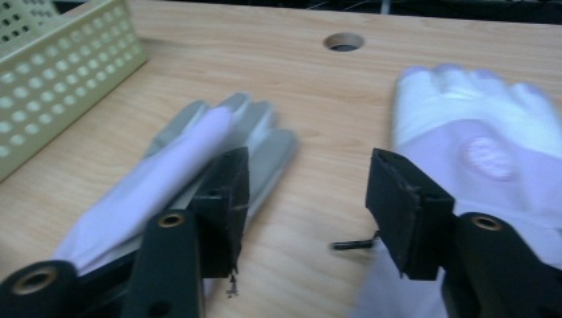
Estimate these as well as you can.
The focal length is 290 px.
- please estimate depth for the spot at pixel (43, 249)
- ~0.205 m
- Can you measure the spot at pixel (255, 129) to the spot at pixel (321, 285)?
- ~0.127 m
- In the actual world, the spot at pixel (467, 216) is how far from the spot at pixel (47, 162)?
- ~0.328 m
